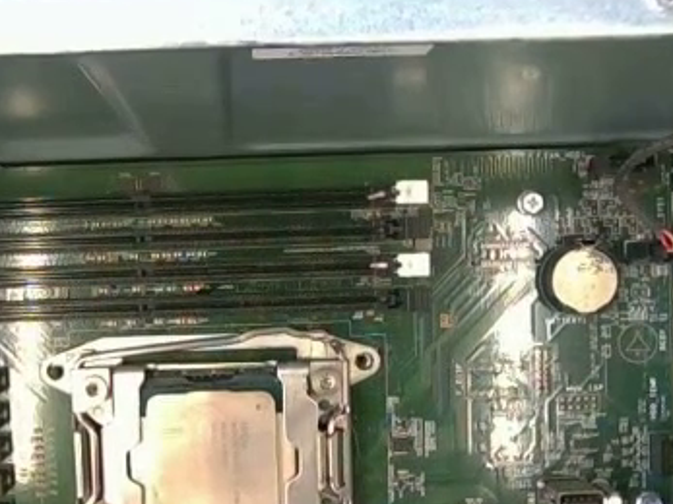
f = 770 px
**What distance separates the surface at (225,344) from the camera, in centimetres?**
22.8 centimetres.

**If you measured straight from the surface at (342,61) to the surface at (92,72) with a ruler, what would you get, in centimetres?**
4.5 centimetres.

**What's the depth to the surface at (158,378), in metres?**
0.224 metres.

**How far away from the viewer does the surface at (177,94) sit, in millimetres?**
156 millimetres.

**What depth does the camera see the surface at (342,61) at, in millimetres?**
140 millimetres.

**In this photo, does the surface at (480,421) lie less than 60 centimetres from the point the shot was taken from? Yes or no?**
Yes.

